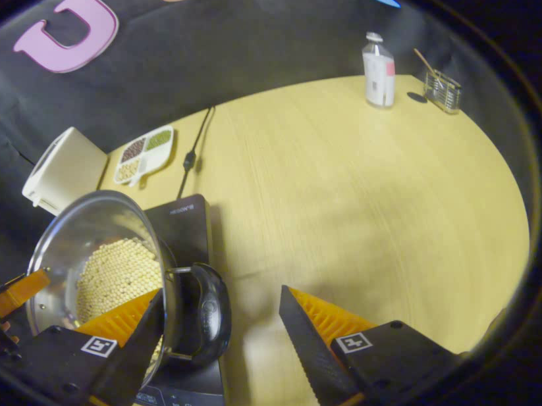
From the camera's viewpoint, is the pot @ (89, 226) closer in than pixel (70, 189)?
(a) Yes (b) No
(a)
